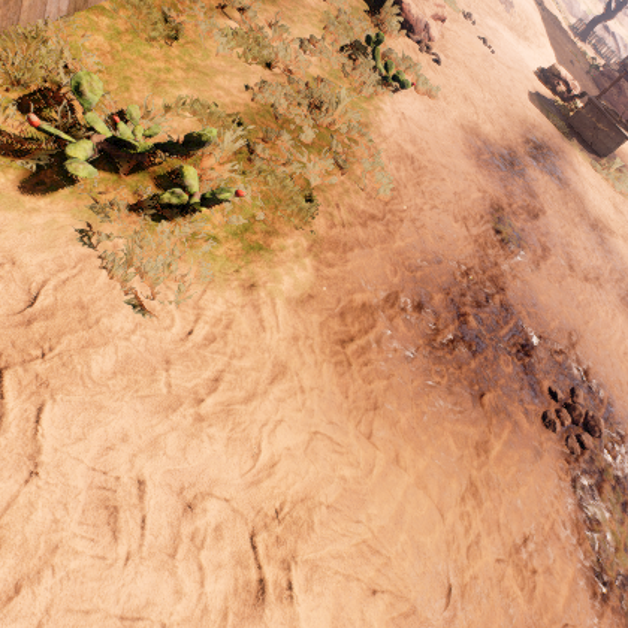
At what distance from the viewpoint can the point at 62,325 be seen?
2577 mm

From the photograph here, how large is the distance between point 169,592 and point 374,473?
1.31 m

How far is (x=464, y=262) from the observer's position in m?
5.03

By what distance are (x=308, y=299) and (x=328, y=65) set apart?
12.6ft

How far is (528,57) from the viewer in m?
14.1

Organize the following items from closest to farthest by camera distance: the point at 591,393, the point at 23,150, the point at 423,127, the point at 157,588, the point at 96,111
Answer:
the point at 157,588
the point at 23,150
the point at 96,111
the point at 591,393
the point at 423,127

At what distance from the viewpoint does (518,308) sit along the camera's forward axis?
5.11 metres

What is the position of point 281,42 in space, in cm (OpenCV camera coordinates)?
(-36, -308, 516)

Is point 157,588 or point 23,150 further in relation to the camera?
point 23,150

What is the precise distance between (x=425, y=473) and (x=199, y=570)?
158cm

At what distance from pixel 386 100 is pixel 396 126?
0.51m

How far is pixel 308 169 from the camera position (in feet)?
14.1

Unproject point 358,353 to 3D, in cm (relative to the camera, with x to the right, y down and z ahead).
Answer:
(34, 28, 355)

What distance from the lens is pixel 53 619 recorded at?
2.05m

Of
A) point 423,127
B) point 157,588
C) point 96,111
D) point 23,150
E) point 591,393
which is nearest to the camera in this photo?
point 157,588

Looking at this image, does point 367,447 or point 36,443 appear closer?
point 36,443

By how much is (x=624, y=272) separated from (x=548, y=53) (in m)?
12.4

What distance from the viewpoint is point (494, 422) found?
12.9ft

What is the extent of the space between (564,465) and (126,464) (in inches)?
138

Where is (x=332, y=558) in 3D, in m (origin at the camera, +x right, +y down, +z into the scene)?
(0.11, 1.27, 2.69)

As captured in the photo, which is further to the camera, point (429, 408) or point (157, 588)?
point (429, 408)

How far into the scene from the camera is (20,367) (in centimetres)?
238

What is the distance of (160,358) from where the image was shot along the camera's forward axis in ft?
9.11
